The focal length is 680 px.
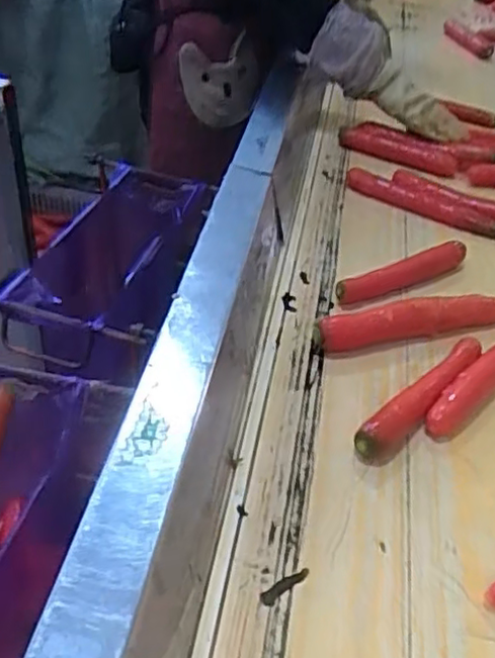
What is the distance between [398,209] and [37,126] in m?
1.51

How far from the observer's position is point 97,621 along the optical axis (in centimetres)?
38.9

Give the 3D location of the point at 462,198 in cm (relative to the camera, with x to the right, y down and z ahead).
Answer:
(32.7, -19.8, 105.8)

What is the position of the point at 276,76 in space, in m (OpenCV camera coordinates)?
(0.053, -0.455, 1.257)

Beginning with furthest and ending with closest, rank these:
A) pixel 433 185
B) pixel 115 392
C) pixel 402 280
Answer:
pixel 433 185 → pixel 402 280 → pixel 115 392

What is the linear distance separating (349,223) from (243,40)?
1.827 ft

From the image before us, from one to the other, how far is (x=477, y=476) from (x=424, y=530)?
0.09m

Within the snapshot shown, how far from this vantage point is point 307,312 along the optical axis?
0.83 meters

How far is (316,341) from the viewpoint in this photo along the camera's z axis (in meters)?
0.79

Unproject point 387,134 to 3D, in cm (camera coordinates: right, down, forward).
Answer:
(24.4, -34.0, 121.9)

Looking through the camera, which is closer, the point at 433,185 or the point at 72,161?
the point at 433,185

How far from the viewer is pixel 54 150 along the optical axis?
215.8 cm

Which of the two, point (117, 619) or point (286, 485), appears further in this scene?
point (286, 485)

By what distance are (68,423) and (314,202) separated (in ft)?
1.71

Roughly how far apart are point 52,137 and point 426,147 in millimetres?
1393

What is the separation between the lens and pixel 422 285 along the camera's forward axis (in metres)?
0.92

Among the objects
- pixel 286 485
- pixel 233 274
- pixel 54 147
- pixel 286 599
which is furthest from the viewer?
pixel 54 147

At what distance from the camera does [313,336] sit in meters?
0.79

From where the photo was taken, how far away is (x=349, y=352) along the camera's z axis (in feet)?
2.61

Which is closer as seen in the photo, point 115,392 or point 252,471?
point 252,471

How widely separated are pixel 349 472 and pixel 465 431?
0.14 m

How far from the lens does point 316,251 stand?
954 mm

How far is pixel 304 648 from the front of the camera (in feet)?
1.64
